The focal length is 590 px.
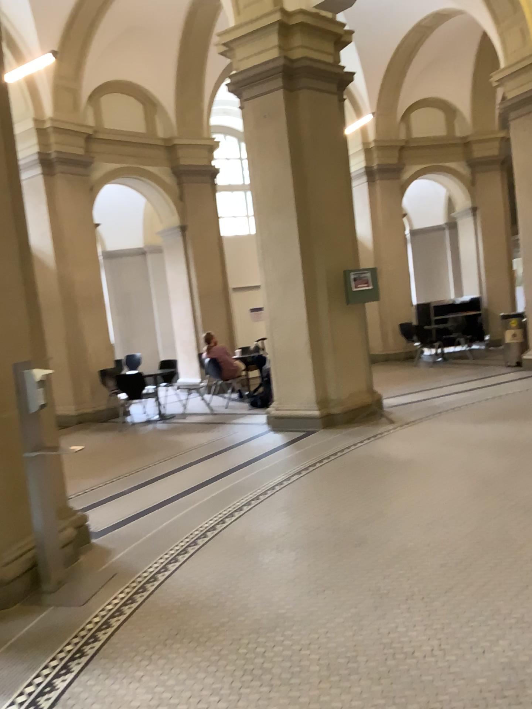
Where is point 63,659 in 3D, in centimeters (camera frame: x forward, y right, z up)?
(270, -93, -140)

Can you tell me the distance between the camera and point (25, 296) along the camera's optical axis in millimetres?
3824

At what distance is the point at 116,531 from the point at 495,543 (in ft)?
8.36

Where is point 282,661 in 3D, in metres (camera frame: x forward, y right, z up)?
(2.48, 0.07, -1.30)

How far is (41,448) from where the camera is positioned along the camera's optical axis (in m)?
3.68

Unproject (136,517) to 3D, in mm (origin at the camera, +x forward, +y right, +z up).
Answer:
(4492, -995, -1255)

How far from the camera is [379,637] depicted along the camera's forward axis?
258cm

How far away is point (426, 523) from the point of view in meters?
3.77

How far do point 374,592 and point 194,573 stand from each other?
1069 mm

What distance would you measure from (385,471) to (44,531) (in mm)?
2737

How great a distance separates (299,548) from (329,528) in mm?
334

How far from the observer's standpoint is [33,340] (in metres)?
3.92

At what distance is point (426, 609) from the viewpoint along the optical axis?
276 centimetres

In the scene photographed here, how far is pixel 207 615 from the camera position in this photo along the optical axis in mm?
2947

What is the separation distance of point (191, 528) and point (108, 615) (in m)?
1.12

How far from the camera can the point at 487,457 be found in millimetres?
4988

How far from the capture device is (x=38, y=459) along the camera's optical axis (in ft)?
11.3
